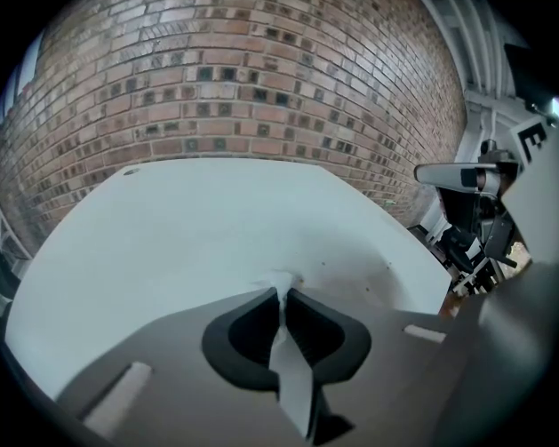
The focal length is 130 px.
closer one? the point at (200,306) / the table at (174,227)
point at (200,306)
What's the length of the vector from the point at (171,216) to the table at (174,227) (millimetres)?
29
Which of the point at (171,216) and the point at (373,118) is at the front, depth-wise?
point at (171,216)
depth check: the point at (194,140) vs the point at (323,201), which is farther
point at (194,140)
